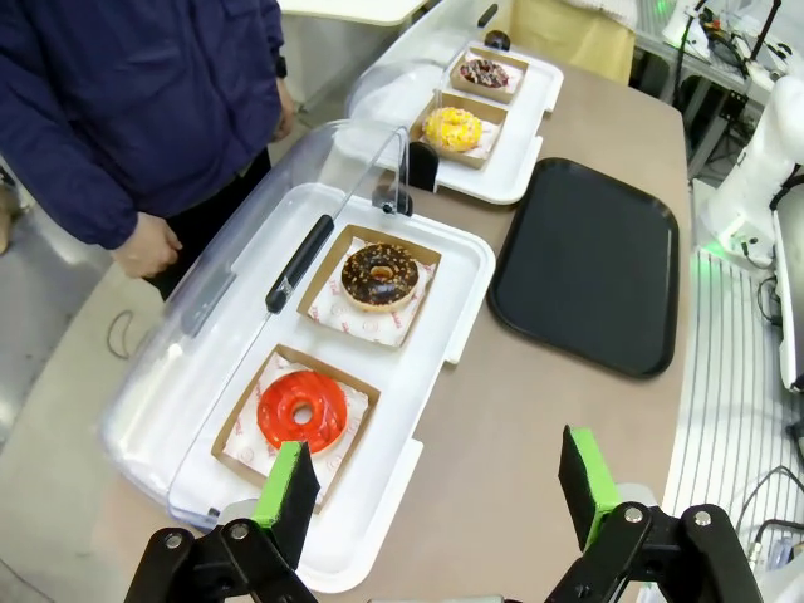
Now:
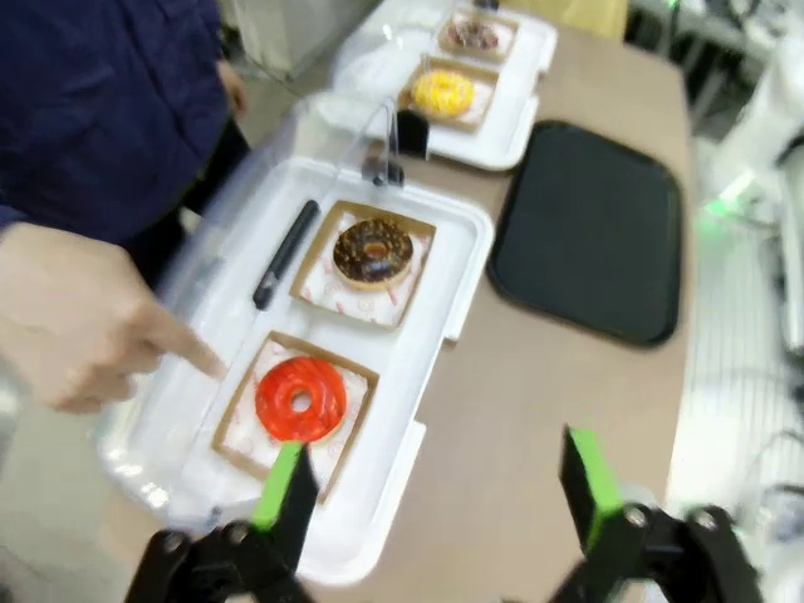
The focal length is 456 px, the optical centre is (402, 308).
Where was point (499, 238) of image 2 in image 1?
[500, 268]
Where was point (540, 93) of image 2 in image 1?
[545, 132]
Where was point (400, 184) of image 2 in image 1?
[408, 212]
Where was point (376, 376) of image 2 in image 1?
[377, 393]
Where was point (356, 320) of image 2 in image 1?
[360, 340]
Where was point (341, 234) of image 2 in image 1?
[349, 256]
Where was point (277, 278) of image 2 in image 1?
[290, 284]
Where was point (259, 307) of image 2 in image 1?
[271, 309]
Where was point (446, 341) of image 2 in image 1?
[446, 364]
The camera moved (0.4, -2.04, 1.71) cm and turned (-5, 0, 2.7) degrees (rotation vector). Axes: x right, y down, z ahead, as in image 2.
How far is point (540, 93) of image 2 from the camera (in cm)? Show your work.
Match in image 1: (545, 132)
Lens distortion: too large to triangulate
Depth ≈ 70.2 cm
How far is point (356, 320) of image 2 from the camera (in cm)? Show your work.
Match in image 1: (360, 340)
Lens distortion: small
Without the rotation = (360, 340) rotated by (5, 0, -2.7) degrees = (361, 302)
Disparity in y = 302 − 320 = -18 px
Pixels from centre = 302 − 308 = -6 px
Depth = (focal length × move down − pixels from centre × move ahead) / disparity = (456 × (-2.04) − (-6) × 1.71) / (-18) = (-930.24 − (-10.26)) / (-18) = -919.98 / (-18) = 51.1 cm
